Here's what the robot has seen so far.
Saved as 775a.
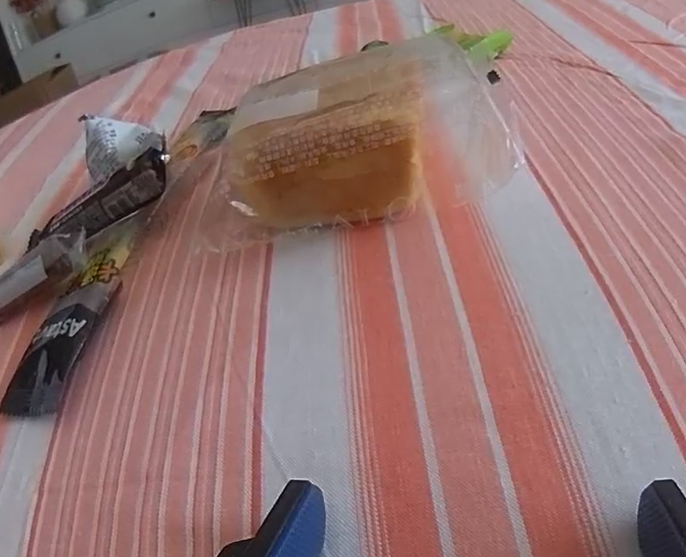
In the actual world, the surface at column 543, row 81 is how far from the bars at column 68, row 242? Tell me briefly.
roughly 0.258 m
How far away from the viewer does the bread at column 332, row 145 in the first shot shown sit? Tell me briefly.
0.179 m, roughly.
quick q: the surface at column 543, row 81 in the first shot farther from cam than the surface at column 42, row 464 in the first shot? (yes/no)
yes
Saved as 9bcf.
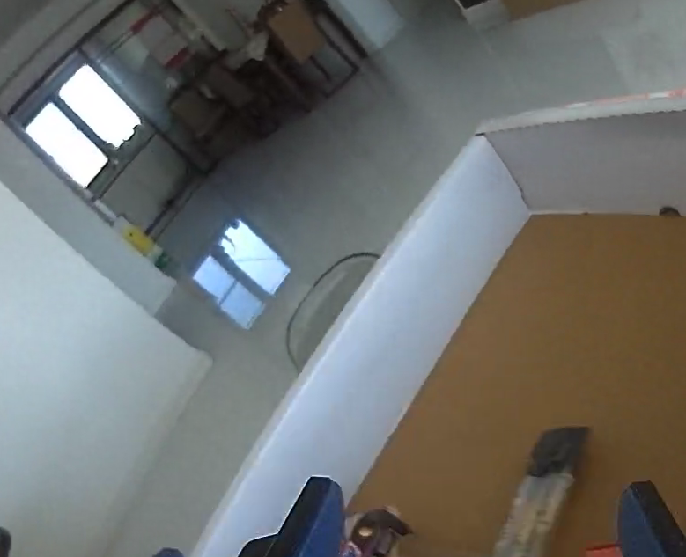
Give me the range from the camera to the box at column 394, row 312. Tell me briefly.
Approximately 0.423 m.
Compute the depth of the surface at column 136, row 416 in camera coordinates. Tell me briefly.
The surface at column 136, row 416 sits about 1.996 m away.
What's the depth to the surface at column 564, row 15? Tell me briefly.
The surface at column 564, row 15 sits about 2.316 m away.
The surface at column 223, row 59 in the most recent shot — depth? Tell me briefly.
4.295 m from the camera.
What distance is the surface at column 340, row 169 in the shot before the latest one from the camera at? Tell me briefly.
Approximately 0.184 m.
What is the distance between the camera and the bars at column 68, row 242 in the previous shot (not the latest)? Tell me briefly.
Roughly 0.215 m from the viewpoint.
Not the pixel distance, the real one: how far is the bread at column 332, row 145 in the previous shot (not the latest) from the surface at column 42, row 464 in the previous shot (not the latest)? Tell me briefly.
Around 0.144 m, point to point.
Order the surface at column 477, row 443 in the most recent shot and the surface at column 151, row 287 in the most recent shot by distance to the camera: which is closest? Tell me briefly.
The surface at column 477, row 443 in the most recent shot is closer.
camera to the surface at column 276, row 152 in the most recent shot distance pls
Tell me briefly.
Around 3.878 m.
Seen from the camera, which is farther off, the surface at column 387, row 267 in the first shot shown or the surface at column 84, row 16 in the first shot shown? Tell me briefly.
That would be the surface at column 84, row 16 in the first shot shown.
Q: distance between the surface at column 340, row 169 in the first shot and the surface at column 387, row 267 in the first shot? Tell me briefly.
It's about 0.038 m.
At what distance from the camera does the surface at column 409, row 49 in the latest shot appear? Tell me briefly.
Estimated at 3.568 m.
